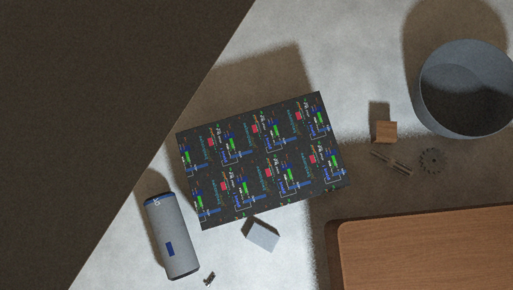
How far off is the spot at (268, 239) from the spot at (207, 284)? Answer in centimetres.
12.2
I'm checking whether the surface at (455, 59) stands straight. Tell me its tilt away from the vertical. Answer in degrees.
17
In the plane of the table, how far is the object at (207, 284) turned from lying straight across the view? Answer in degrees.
54
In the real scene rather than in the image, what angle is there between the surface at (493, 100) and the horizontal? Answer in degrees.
73
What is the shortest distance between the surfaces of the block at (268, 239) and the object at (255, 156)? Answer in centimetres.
1.0
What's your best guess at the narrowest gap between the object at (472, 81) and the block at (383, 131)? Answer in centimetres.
3.7
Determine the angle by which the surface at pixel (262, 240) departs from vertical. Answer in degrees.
90
